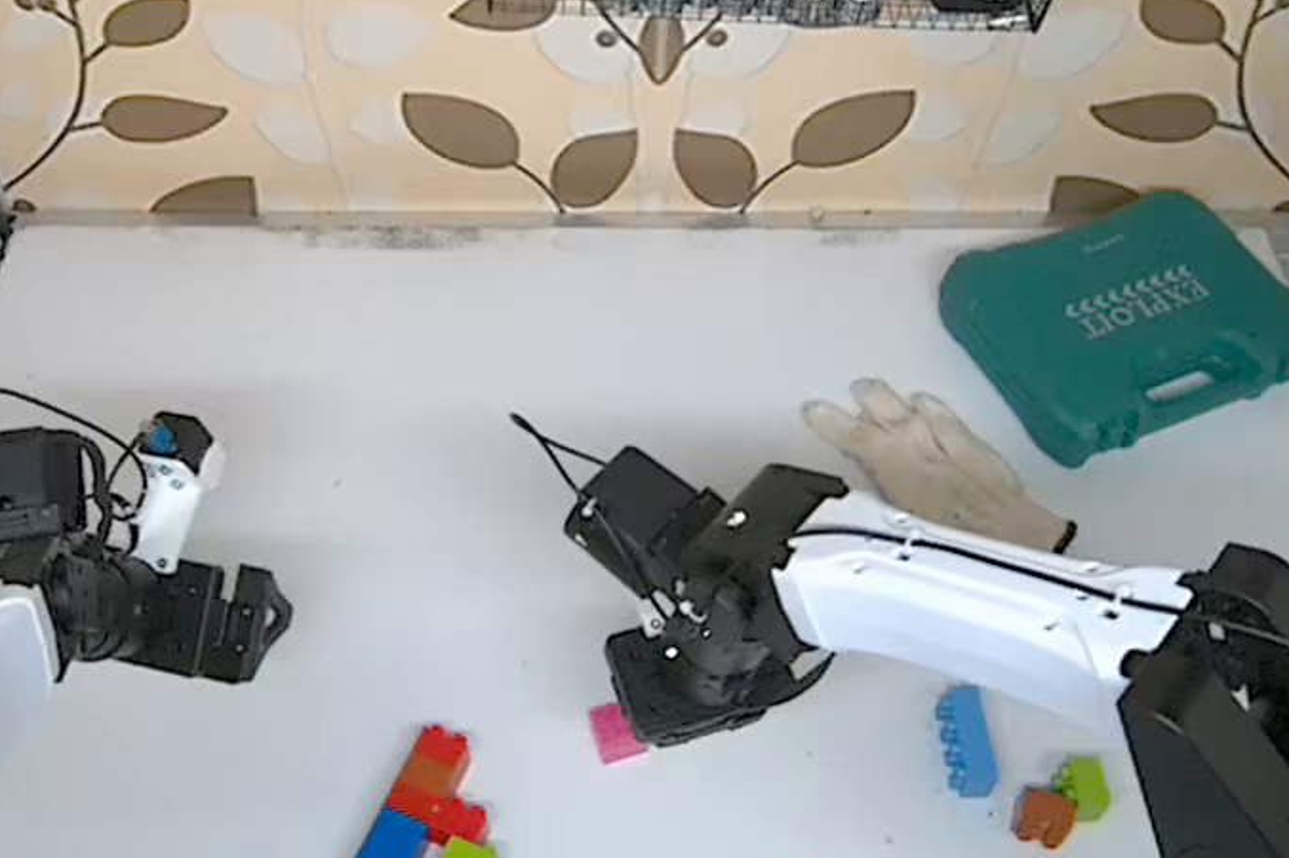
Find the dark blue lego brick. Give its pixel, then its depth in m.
(393, 851), 0.879 m
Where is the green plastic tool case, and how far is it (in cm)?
(1099, 322), 109.0 cm
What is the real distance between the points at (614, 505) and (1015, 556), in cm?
22.4
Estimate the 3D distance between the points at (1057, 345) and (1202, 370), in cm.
12.0
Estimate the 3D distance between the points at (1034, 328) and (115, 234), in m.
0.779
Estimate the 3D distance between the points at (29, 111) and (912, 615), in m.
0.900
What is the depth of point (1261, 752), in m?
0.499
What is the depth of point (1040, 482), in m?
1.064
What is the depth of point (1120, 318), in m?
1.092
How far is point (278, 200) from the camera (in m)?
1.251
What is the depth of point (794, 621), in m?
0.654
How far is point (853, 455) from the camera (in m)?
1.068
